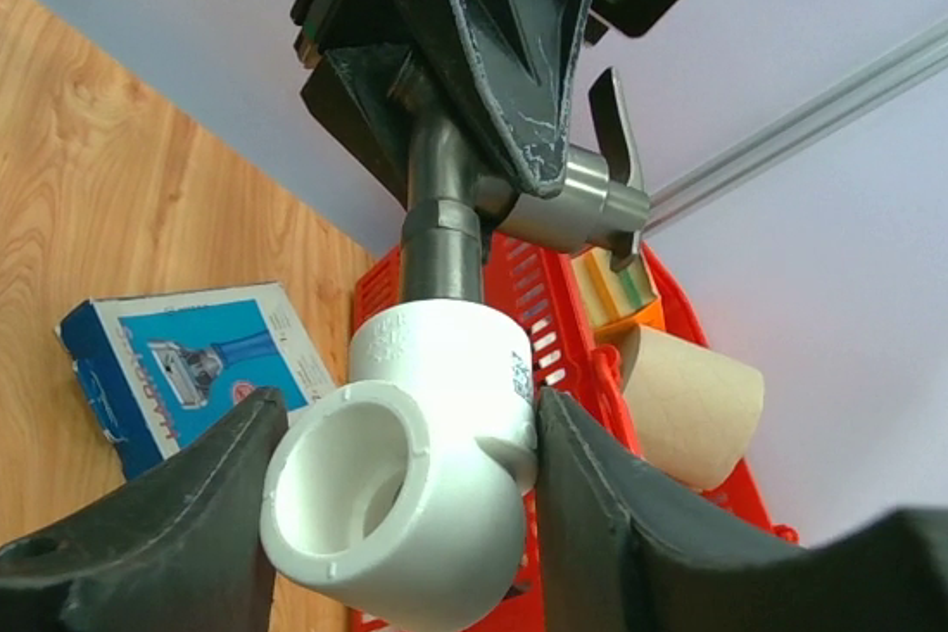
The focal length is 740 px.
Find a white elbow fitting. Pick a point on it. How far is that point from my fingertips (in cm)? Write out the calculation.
Where the fingertips would meet: at (375, 415), depth ≈ 14.9 cm
White elbow fitting: at (410, 518), depth ≈ 11.6 cm
Ahead = object depth − fingertip depth = 11.6 − 14.9 = -3.3 cm
Right of the fingertips ≈ 0.7 cm
Down from the fingertips ≈ 1.2 cm
Total distance = √(ahead² + right² + down²) = √((-3.3)² + 0.7² + 1.2²) = 3.6 cm
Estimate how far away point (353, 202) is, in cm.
82.7
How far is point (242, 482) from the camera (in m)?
0.116
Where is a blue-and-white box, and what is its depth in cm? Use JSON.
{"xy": [176, 354], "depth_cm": 46.6}
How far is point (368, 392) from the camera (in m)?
0.131
